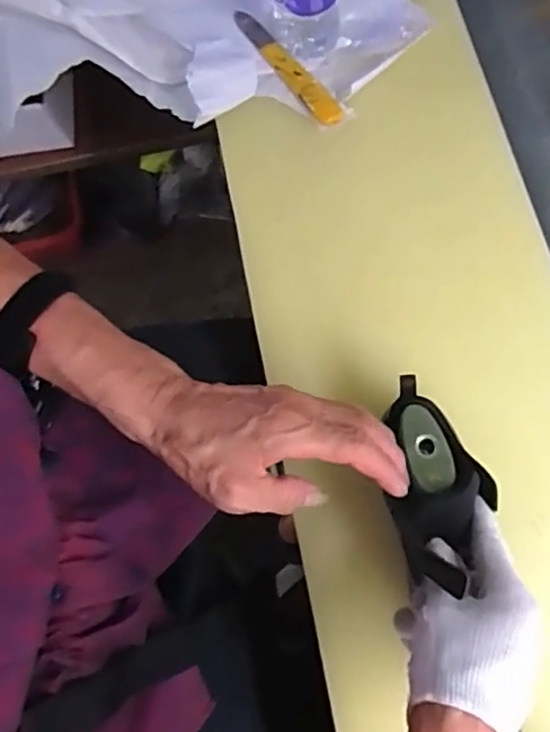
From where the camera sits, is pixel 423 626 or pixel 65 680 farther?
pixel 65 680

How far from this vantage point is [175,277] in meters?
1.245

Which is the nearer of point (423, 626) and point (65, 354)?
point (423, 626)

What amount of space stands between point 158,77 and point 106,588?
0.452 metres

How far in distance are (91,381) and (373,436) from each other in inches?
6.95

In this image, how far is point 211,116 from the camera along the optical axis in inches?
22.90

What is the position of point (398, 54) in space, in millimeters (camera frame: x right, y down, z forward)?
(119, -298, 561)

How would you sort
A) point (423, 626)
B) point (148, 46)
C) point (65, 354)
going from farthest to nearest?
point (148, 46) → point (65, 354) → point (423, 626)

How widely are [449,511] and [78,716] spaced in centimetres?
25.6

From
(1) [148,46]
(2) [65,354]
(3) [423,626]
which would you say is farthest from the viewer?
(1) [148,46]

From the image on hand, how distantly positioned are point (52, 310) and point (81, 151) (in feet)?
2.091

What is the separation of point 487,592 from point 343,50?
0.495 meters

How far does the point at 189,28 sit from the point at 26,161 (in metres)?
0.468

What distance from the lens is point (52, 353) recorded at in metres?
0.399

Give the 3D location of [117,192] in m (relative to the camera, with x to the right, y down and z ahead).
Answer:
(-0.295, -0.347, 1.242)

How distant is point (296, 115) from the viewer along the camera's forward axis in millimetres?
578

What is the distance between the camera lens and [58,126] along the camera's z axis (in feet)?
2.936

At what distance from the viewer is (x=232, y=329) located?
0.656m

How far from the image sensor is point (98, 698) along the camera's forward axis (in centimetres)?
43.5

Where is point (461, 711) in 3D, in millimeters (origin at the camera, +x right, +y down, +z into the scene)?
(96, 169, 325)

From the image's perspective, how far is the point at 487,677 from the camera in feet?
1.087

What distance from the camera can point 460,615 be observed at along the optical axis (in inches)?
14.19

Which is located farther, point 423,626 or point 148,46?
point 148,46
